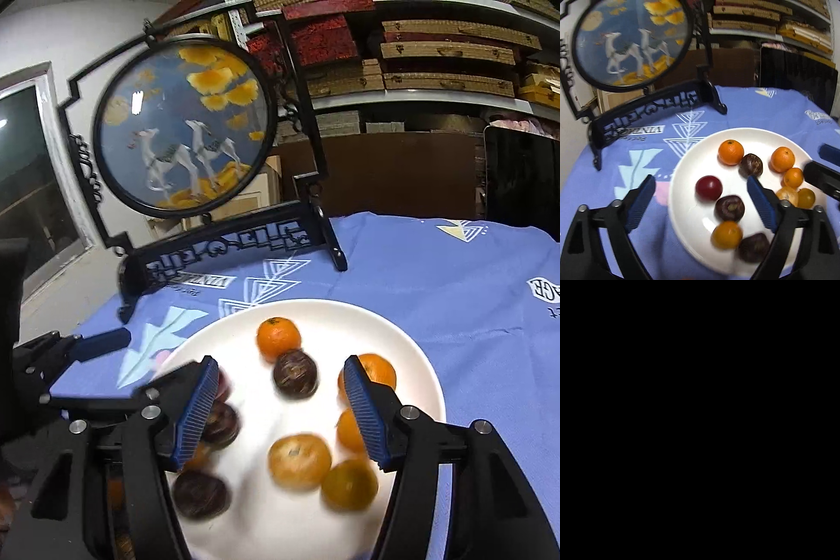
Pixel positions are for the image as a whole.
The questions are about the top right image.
What does the red fruit seen at (709, 187) measure across, in cm?
Answer: 3.7 centimetres.
How far is the dark wrinkled fruit seen at (751, 165) from where the picture was taken, in cm?
Answer: 19.7 centimetres.
What's the depth of the red fruit seen at (709, 187) in this frame, in cm?
Answer: 16.5 centimetres.
Guess how far the black carved stand seen at (651, 103) is from the lens. In cm, please.
Answer: 31.9 centimetres.
